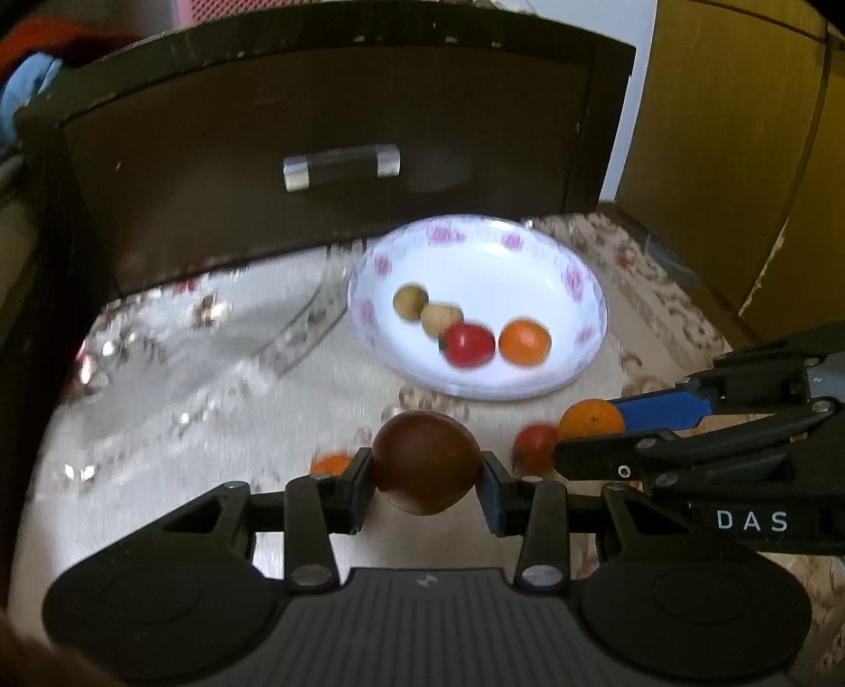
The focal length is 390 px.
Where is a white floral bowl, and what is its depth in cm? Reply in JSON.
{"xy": [503, 270], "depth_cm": 31.0}
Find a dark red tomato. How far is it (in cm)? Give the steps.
Position in the image: (465, 344)
Endpoints: (439, 345), (495, 345)
Span in pixels = 495 − 439 = 56 px
Real span ≈ 3.5 cm
Distance from the camera = focal length × real span / span in pixels = 390 × 3.5 / 56 = 24.4 cm
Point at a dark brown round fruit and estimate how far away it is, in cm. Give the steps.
Position in the image: (426, 458)
Endpoints: (386, 423), (461, 498)
Span in pixels = √((461 − 386)² + (498 − 423)²) = 106 px
Real span ≈ 3.7 cm
Distance from the camera = focal length × real span / span in pixels = 390 × 3.7 / 106 = 13.6 cm
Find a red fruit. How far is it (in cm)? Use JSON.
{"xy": [535, 444], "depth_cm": 20.2}
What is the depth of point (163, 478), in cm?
19.4
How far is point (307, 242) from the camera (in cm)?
32.0
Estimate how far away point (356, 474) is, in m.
0.12
